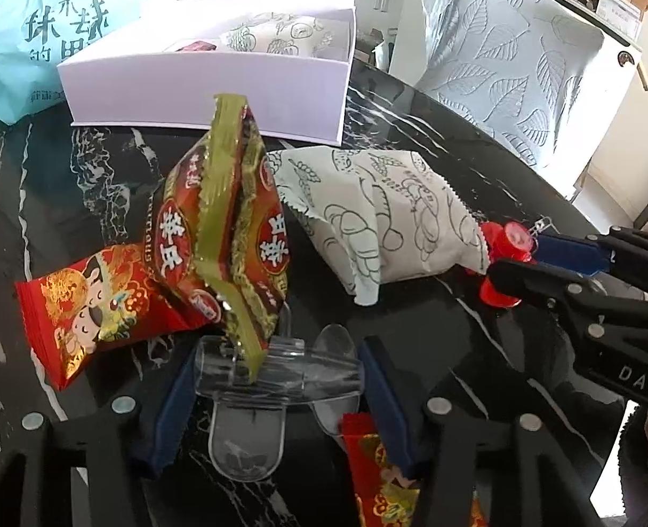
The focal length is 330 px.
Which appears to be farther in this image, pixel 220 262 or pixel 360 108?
pixel 360 108

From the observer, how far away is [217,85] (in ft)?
0.577

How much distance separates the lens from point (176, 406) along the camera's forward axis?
3.10 inches

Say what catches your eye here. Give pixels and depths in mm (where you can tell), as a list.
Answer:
- clear plastic clip [276, 371]
- blue plastic bag [47, 31]: 145 mm
- red-and-green snack bag [229, 230]: 92 mm
- red packet [101, 305]: 104 mm

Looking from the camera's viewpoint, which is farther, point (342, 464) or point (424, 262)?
point (424, 262)

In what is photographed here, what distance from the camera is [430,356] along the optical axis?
136 millimetres

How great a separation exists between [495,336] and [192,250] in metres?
0.142

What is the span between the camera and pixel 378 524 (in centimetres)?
8.2

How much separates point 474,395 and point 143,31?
0.413 metres

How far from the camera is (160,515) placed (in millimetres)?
82

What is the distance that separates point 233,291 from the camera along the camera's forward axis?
91 millimetres

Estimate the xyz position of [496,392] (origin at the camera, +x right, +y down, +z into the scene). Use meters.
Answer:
(0.081, 0.059, 0.128)

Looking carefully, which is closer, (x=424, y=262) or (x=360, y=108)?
(x=424, y=262)

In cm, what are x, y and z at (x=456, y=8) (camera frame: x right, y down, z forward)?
(38.1, -65.9, 62.1)

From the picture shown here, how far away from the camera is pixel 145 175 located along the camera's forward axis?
0.175 metres

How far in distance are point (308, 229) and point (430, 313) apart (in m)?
0.070

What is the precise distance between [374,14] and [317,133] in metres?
2.247

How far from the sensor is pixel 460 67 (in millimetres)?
689
